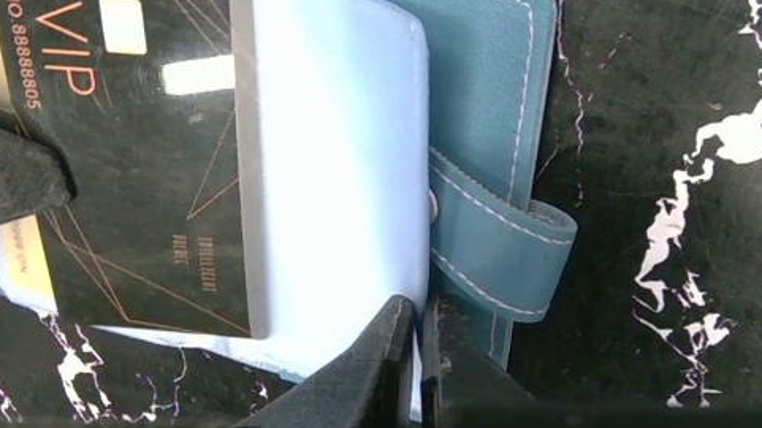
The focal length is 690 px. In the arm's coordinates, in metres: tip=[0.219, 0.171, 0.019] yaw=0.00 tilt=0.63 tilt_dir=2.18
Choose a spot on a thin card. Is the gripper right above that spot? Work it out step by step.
Thin card: pixel (113, 38)
Going straight down, the gripper lands at: (431, 294)
Gap right in the picture ~ -0.063 m
Gap up in the picture ~ 0.056 m
Picture right, in the arm's axes = (cos(yaw), sin(yaw)) = (cos(0.00), sin(0.00)) = (1.000, 0.000)
Picture up, in the arm's axes = (-sin(yaw), cos(yaw)) = (0.000, 1.000)
Move = gap right * picture right + gap up * picture up = -0.063 * (1.000, 0.000) + 0.056 * (0.000, 1.000) = (-0.063, 0.056) m
Target = tip + move = (0.219, 0.171) + (-0.063, 0.056) = (0.156, 0.227) m
Length of the move = sqrt((-0.063)**2 + 0.056**2) = 0.084 m
Lined up (within 0.02 m)? 0.084 >= 0.02, so no
